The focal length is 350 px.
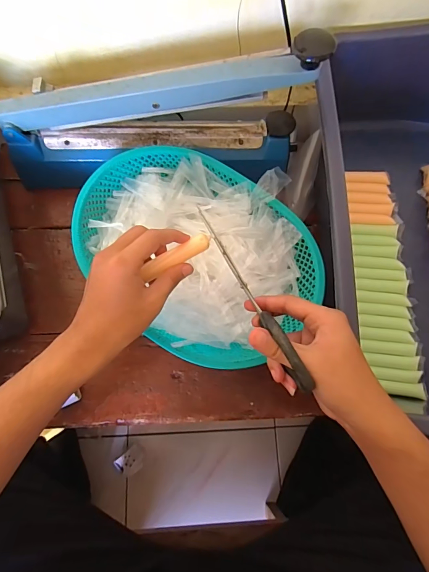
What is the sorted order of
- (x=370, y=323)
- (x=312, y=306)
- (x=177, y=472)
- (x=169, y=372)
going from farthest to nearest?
(x=177, y=472) > (x=370, y=323) > (x=169, y=372) > (x=312, y=306)

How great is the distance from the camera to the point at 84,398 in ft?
1.50

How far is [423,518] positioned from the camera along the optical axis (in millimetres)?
297

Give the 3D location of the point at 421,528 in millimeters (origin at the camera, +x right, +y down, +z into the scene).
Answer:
(170, 200, 303)

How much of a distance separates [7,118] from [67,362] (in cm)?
34.2

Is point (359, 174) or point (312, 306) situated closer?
point (312, 306)

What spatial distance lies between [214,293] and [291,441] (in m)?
0.46

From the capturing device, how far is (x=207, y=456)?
730mm

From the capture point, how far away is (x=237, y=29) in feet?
1.56

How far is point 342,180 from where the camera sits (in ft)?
1.30

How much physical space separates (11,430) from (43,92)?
1.288 feet

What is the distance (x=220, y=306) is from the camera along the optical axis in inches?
16.74

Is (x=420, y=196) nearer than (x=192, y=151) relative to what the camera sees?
No

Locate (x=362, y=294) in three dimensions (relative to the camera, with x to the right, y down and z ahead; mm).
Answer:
(226, 13, 545)

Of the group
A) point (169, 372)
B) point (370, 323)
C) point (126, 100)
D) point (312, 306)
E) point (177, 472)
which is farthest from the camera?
point (177, 472)

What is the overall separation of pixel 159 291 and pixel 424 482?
26.3cm

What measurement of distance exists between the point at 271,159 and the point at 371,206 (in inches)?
7.09

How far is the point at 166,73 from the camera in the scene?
41.5 cm

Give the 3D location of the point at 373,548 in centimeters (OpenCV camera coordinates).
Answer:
(18.7, 31.0, 43.4)

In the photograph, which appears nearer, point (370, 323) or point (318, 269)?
point (318, 269)

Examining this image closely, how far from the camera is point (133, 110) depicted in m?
0.43

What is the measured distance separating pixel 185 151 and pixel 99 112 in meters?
0.12

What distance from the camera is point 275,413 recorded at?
469mm
